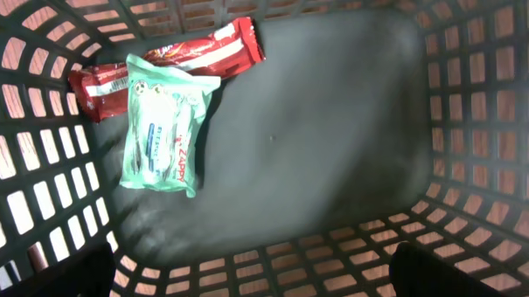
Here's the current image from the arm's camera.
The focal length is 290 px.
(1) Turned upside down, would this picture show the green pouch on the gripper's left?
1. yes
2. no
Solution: 2
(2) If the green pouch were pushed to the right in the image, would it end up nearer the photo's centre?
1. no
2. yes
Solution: 2
